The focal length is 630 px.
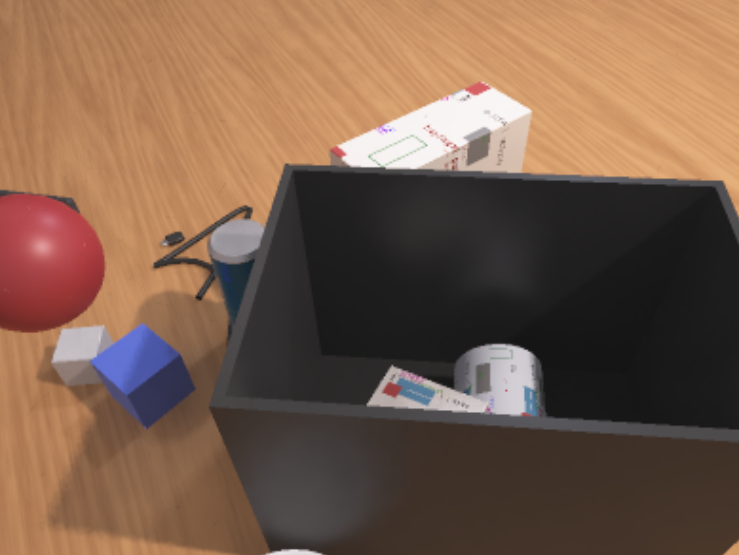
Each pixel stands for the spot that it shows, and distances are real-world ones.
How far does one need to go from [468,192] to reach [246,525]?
309 millimetres

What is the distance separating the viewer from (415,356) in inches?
23.17

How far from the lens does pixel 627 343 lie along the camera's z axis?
54.3 centimetres

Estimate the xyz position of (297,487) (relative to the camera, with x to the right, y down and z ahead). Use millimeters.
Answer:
(-43, 126, 373)

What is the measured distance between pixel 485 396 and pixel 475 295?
0.281 feet

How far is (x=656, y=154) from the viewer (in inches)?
31.75

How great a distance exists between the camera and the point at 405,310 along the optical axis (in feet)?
1.778

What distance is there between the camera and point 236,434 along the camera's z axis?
332mm

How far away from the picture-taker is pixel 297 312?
0.482m

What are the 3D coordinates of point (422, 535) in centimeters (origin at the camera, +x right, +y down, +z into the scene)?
(3.5, 17.0, 40.8)

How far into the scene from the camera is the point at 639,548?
15.34 inches

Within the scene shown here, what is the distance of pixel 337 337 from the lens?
1.901ft

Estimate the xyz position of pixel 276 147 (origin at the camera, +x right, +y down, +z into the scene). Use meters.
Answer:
(-0.123, -0.171, 0.845)

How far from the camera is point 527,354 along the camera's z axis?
51.0 centimetres
